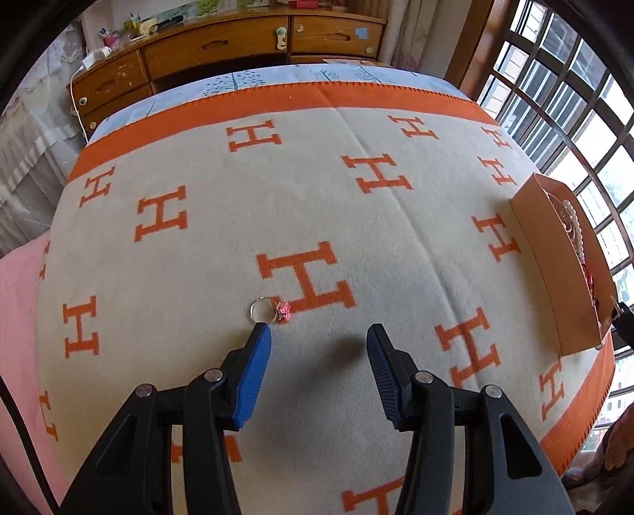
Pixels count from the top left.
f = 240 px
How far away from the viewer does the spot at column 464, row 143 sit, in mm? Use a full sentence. The distance between the lens and the spot at column 464, row 143 is 226 mm.
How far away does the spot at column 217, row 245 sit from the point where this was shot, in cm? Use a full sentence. The spot at column 217, row 245 is at a depth of 14.6 cm.
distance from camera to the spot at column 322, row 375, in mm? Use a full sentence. The depth of the spot at column 322, row 375 is 120 mm.
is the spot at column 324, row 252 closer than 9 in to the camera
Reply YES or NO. YES.
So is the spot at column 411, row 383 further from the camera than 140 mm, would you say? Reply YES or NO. NO.
